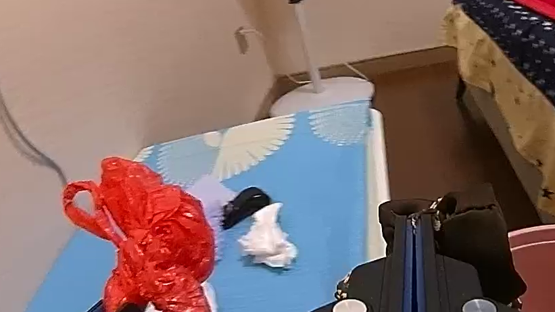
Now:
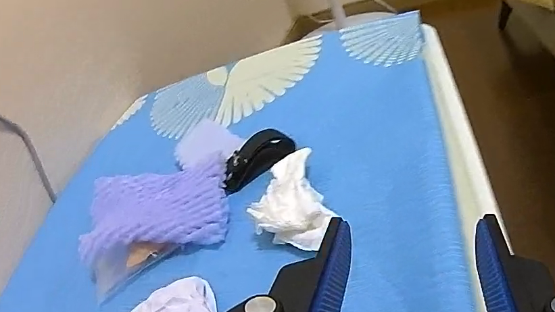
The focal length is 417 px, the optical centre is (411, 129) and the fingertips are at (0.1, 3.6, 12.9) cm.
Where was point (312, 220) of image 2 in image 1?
[279, 248]
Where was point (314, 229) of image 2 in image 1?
[280, 254]
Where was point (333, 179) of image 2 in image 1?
[295, 225]
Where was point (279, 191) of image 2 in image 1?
[259, 229]
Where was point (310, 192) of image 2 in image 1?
[279, 231]
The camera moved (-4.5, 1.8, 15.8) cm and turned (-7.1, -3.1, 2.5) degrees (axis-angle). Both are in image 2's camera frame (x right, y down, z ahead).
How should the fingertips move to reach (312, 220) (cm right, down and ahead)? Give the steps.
Match in image 1: (279, 248)
Lens distortion: too large to triangulate
Depth by eye ~ 24.7 cm
Right of the camera ~ -6.1 cm
Down from the camera ~ 5.6 cm
From the fingertips = (right, down, depth) - fingertips = (-6.1, 5.6, 24.7) - (0.1, 3.6, 12.9) = (-6.2, 2.0, 11.8) cm
Between the fingers? no
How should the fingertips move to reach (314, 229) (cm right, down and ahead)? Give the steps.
Match in image 1: (280, 254)
Lens distortion: too large to triangulate
Depth by eye ~ 24.7 cm
Right of the camera ~ -6.0 cm
Down from the camera ~ 6.2 cm
From the fingertips = (right, down, depth) - fingertips = (-6.0, 6.2, 24.7) - (0.1, 3.6, 12.9) = (-6.1, 2.6, 11.8) cm
Between the fingers? no
